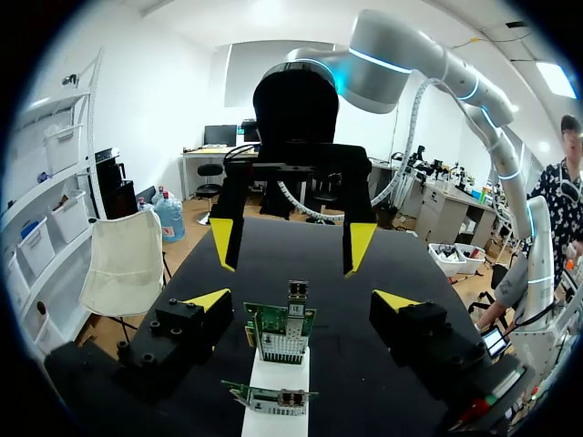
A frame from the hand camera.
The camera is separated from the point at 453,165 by 7.8 feet.
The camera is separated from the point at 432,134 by 7.5 feet.
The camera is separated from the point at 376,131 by 8.3 feet.
